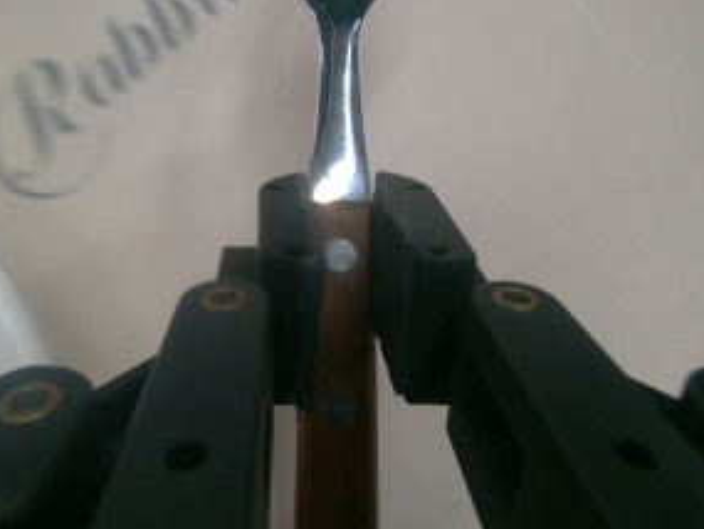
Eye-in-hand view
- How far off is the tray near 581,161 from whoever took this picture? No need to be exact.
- About 171 mm from the camera.
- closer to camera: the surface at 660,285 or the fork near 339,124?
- The nearer one is the fork near 339,124.
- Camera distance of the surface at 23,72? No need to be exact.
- The depth is 130 mm.
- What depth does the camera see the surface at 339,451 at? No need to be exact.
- The depth is 94 mm.
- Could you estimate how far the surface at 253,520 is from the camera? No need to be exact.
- It's about 47 mm away.
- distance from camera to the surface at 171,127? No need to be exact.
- Roughly 137 mm from the viewpoint.
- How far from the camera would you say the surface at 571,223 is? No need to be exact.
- 164 mm.
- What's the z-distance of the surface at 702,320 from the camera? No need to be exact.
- 170 mm or so.
